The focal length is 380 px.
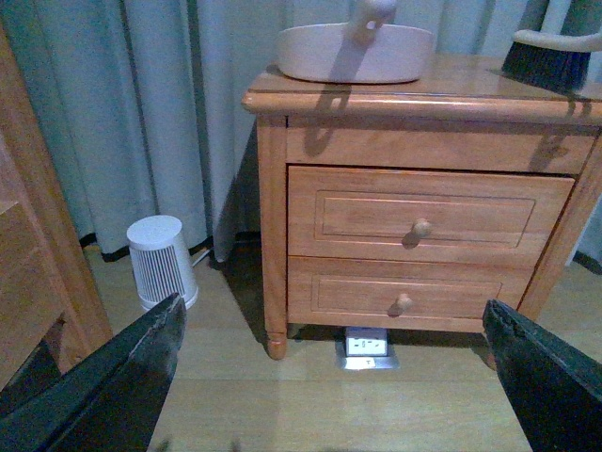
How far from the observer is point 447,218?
0.517 metres

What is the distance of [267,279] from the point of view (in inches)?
23.01

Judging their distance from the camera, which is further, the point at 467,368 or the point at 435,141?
the point at 467,368

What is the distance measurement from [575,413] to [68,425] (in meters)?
0.093

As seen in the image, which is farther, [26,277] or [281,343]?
[281,343]

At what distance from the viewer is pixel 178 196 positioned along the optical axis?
83.4cm

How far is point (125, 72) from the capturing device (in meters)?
0.742

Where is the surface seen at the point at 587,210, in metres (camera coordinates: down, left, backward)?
(-0.027, -0.376, -0.486)

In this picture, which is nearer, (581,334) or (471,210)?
(471,210)

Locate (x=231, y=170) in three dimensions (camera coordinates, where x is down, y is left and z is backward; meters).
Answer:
(-0.136, 0.154, -0.845)

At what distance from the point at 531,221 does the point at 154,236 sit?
669 millimetres

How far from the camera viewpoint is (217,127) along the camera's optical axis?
77.8 centimetres

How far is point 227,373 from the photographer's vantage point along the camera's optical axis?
688 millimetres

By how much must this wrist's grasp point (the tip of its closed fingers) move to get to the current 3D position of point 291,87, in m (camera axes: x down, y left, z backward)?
(-0.198, 0.020, -0.358)

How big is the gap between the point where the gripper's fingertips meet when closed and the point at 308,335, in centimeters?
68.3

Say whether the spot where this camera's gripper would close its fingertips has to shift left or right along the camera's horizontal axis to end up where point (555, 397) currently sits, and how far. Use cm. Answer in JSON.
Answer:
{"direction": "right", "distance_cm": 4.4}

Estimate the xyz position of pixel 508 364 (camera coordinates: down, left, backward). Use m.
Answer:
(0.032, -0.050, -0.089)

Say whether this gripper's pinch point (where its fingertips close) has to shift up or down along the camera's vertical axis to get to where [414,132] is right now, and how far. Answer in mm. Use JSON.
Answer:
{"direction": "up", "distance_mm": 141}

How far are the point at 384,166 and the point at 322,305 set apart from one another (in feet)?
0.841

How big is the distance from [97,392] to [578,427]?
0.305 feet

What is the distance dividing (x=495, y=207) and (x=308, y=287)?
0.962 ft

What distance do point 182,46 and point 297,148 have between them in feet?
1.358

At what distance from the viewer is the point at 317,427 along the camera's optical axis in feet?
1.969

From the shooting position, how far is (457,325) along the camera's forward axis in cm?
63.0

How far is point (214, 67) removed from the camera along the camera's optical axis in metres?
0.719
